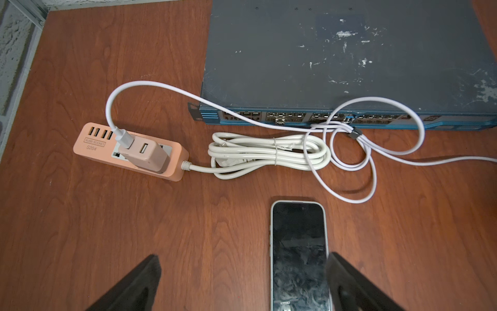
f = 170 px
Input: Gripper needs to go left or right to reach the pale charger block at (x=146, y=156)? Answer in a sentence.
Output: To center on the pale charger block at (x=146, y=156), the arm must translate left.
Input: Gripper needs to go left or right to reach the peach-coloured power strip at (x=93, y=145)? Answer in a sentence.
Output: To center on the peach-coloured power strip at (x=93, y=145), the arm must translate left.
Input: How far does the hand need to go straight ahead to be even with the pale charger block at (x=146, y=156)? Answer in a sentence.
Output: Measured along the approach axis, the fingertips are short of the pale charger block at (x=146, y=156) by 0.117 m.
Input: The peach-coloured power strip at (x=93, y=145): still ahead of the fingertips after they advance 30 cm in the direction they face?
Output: No
